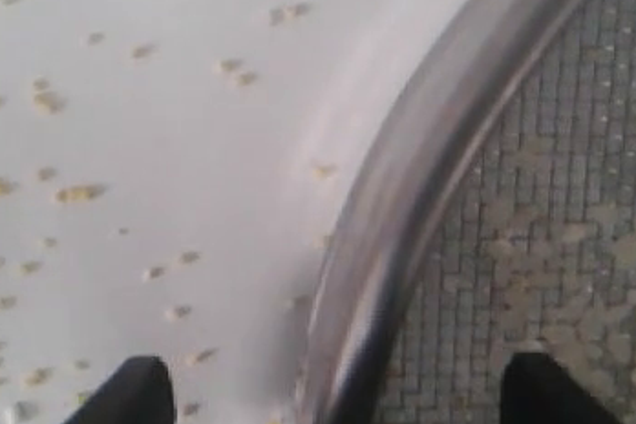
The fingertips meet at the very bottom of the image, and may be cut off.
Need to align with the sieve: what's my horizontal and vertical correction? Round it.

I'd say 3 cm right and 3 cm up.

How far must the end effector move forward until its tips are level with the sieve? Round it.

About 3 cm, forward only.

